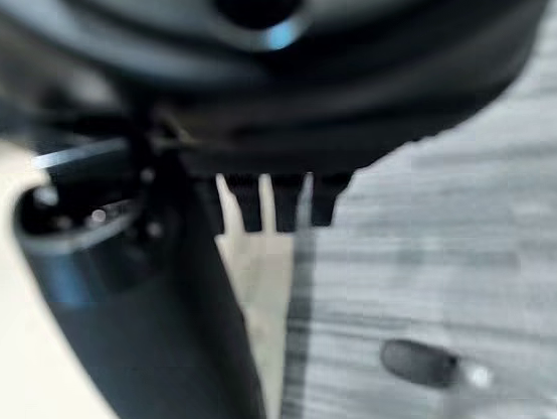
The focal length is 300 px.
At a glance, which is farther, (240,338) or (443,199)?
(443,199)

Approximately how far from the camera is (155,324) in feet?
0.20

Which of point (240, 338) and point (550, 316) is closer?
point (240, 338)

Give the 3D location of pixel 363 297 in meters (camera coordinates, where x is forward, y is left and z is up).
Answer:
(0.610, -0.175, -0.182)

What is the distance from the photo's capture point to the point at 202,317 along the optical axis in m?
0.07

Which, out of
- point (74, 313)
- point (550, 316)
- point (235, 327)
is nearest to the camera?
point (74, 313)

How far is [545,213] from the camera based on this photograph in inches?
22.16

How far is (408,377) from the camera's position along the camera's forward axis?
53.6 cm

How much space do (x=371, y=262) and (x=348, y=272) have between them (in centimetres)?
5.3

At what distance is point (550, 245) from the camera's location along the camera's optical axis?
0.54m

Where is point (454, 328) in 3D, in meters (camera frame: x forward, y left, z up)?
(0.546, -0.329, -0.223)

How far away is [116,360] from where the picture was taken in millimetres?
61

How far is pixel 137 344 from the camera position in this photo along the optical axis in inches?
2.37

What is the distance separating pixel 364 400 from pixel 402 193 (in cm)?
42.1

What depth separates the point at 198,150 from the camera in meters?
0.06

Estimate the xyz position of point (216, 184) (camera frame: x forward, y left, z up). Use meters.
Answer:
(0.121, 0.024, 0.010)

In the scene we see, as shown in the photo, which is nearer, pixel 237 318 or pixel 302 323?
pixel 237 318

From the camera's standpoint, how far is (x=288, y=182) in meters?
0.12

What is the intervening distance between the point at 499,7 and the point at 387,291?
61.4 cm

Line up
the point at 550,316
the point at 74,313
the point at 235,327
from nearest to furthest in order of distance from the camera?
the point at 74,313 → the point at 235,327 → the point at 550,316

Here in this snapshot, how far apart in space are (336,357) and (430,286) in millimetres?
234

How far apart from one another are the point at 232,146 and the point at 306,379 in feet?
2.16
